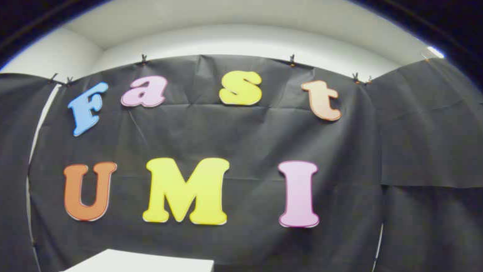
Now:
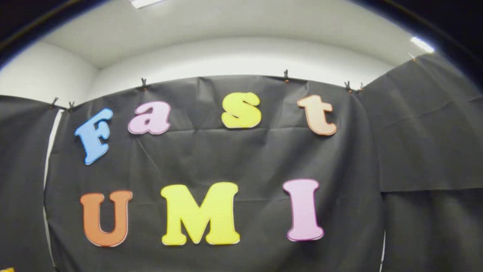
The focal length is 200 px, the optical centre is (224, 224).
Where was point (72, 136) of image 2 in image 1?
[65, 108]
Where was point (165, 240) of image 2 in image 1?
[146, 216]
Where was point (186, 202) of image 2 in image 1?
[172, 177]
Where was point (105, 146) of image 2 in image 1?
[95, 118]
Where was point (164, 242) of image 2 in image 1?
[144, 218]
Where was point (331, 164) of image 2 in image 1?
[332, 149]
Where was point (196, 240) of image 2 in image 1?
[179, 218]
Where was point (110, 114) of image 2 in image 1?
[105, 87]
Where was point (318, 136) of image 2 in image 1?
[320, 120]
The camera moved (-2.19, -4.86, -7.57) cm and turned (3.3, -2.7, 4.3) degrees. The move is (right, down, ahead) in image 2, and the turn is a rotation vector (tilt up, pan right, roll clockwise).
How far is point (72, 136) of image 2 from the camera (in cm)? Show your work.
In image 1: (65, 108)
Lens distortion: too large to triangulate
Estimated depth ≈ 81.9 cm
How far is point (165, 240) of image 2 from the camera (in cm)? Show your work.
In image 1: (146, 216)
Lens distortion: small
With the camera's turn undone = (146, 216) rotated by (-3.3, 2.7, -4.3) degrees = (157, 233)
Parallax in x = 157 - 165 = -8 px, too small to triangulate
Estimated depth ≈ 91.6 cm
